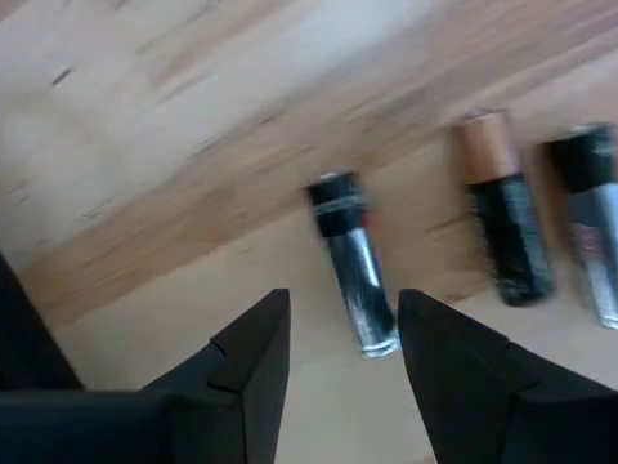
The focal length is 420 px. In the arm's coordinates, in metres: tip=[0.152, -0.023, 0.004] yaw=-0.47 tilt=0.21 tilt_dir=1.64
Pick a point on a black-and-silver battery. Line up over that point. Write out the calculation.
Black-and-silver battery: pixel (335, 195)
Where the gripper would land: (343, 298)
Gap right in the picture ~ -0.002 m
Gap up in the picture ~ 0.029 m
Picture right, in the arm's axes = (cos(yaw), sin(yaw)) = (cos(-0.47), sin(-0.47)) = (0.892, -0.453)
Picture up, in the arm's axes = (-sin(yaw), cos(yaw)) = (0.453, 0.892)
Move = gap right * picture right + gap up * picture up = -0.002 * (0.892, -0.453) + 0.029 * (0.453, 0.892) = (0.011, 0.027) m
Target = tip + move = (0.152, -0.023) + (0.011, 0.027) = (0.163, 0.004) m
Distance to move = sqrt(0.011**2 + 0.027**2) = 0.029 m
Lined up to begin with (within 0.02 m)? 0.029 >= 0.02, so no
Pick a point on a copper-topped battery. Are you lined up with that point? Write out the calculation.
Copper-topped battery: pixel (484, 139)
Where the gripper would land: (343, 298)
Gap right in the picture ~ 0.034 m
Gap up in the picture ~ 0.043 m
Picture right, in the arm's axes = (cos(yaw), sin(yaw)) = (cos(-0.47), sin(-0.47)) = (0.892, -0.453)
Picture up, in the arm's axes = (-sin(yaw), cos(yaw)) = (0.453, 0.892)
Move = gap right * picture right + gap up * picture up = 0.034 * (0.892, -0.453) + 0.043 * (0.453, 0.892) = (0.050, 0.023) m
Target = tip + move = (0.152, -0.023) + (0.050, 0.023) = (0.202, 0.000) m
Distance to move = sqrt(0.050**2 + 0.023**2) = 0.055 m
Lined up (within 0.02 m)? 0.055 >= 0.02, so no
